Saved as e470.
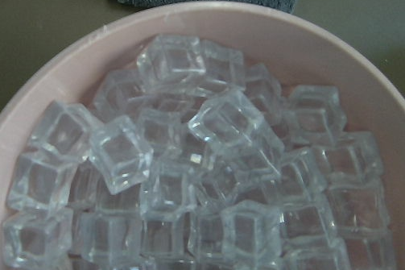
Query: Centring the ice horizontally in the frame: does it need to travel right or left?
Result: right
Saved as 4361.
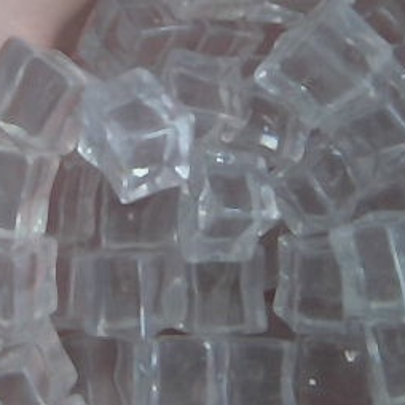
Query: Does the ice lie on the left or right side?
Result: left
